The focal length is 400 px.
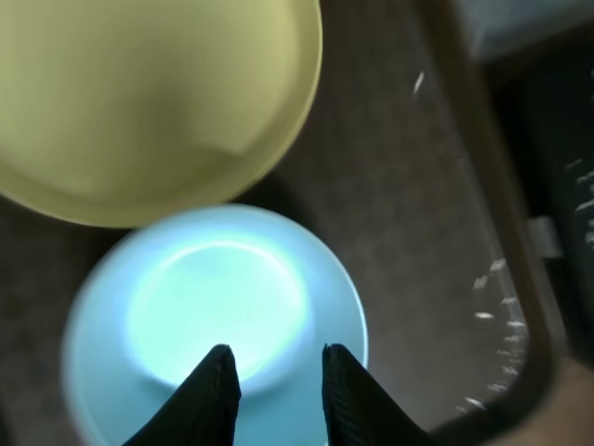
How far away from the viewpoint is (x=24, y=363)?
0.184m

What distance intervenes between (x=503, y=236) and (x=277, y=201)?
0.431ft

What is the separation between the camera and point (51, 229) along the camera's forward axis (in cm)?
18.9

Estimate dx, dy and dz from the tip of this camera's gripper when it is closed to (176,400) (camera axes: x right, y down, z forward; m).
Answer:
(-0.014, -0.004, -0.029)

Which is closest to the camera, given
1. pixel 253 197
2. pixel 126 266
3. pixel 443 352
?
pixel 126 266

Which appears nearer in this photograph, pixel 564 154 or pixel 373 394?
pixel 373 394

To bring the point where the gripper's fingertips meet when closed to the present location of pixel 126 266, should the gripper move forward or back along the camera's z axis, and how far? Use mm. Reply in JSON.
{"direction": "forward", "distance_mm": 87}

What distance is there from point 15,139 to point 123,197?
0.191 feet

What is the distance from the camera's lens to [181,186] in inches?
7.79

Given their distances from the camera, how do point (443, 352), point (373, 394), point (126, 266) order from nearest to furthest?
point (373, 394), point (126, 266), point (443, 352)

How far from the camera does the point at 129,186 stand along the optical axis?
0.196 m

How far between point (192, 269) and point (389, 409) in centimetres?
15.0

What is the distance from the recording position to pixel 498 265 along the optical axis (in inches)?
9.42

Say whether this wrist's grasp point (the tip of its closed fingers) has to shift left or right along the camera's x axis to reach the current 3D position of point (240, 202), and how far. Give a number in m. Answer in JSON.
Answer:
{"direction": "left", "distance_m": 0.023}

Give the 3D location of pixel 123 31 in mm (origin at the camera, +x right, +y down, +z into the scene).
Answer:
(-88, -97, 197)

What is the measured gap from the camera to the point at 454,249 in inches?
9.20

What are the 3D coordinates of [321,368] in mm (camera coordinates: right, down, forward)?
(12, 73, 203)

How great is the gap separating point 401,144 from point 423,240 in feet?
0.182

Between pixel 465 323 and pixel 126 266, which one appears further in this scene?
pixel 465 323

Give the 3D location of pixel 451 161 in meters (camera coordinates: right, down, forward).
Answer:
(0.087, -0.035, 0.234)

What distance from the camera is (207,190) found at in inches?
7.69

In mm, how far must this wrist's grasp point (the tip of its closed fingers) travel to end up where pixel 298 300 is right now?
117

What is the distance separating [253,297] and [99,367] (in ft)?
0.257

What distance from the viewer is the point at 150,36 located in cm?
20.0

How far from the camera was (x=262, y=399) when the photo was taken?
7.94 inches

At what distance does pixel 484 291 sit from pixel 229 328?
0.147 m

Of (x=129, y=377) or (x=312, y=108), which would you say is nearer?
(x=129, y=377)
